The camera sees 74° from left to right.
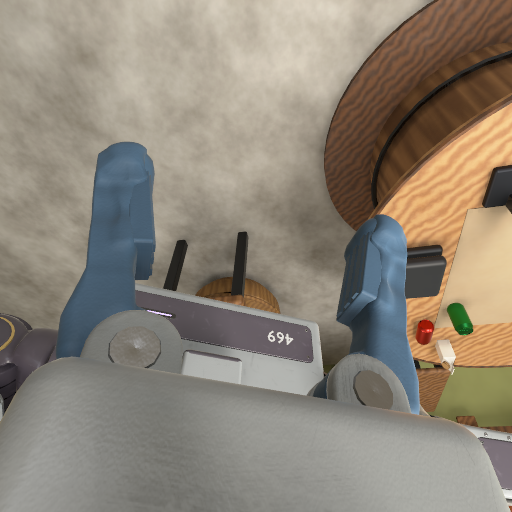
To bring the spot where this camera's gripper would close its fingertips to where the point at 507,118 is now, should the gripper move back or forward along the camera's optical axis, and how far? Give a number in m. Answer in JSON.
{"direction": "forward", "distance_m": 0.641}

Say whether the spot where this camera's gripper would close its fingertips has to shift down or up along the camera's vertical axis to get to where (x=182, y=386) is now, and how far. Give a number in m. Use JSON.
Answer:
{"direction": "down", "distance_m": 0.036}

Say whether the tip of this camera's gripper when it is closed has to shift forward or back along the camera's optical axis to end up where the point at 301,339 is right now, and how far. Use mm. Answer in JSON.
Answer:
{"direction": "forward", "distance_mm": 321}

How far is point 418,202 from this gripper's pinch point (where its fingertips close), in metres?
0.934

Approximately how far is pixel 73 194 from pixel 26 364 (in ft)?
6.167

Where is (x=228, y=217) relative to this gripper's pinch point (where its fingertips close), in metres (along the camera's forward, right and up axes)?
(1.898, -0.165, 0.210)

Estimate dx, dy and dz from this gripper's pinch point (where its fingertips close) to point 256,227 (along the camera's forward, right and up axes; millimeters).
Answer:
(1945, 2, 155)

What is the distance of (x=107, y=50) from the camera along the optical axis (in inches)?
55.61

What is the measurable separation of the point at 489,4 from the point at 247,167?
113.4 centimetres

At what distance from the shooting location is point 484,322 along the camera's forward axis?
131.2 cm

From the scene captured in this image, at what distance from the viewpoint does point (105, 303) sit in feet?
0.230

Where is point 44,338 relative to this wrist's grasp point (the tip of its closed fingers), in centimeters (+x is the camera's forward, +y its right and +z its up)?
(21.9, -21.3, -10.1)

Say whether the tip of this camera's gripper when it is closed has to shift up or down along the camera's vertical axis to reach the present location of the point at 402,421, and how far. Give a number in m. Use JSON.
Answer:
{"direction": "down", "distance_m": 0.045}

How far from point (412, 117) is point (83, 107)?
57.09 inches

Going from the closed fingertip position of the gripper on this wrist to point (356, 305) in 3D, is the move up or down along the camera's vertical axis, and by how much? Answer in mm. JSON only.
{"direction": "down", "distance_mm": 33}

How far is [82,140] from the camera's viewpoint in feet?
5.589

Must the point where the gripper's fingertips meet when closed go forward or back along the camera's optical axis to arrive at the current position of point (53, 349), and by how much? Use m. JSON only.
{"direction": "forward", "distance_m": 0.216}

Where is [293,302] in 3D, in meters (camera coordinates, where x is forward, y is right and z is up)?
(2.583, 0.285, -0.353)

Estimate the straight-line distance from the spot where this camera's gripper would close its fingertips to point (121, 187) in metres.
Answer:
0.047

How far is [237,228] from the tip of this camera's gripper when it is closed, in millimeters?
1965
